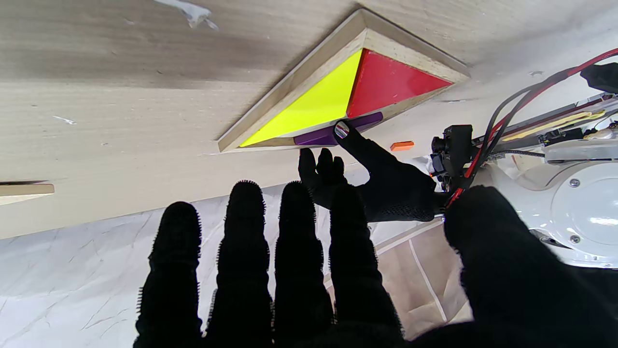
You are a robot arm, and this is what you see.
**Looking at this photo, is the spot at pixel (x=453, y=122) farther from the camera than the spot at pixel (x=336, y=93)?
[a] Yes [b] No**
[a]

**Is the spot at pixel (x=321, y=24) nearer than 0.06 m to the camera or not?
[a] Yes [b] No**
[b]

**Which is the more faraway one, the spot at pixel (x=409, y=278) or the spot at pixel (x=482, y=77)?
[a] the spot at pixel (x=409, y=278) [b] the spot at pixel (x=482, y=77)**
[a]

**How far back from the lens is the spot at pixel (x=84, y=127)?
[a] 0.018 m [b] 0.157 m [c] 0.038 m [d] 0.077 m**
[b]

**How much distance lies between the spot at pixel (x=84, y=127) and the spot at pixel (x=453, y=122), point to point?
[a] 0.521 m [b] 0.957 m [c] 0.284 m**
[a]

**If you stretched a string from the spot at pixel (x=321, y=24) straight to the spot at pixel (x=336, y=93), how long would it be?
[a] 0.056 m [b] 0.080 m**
[a]

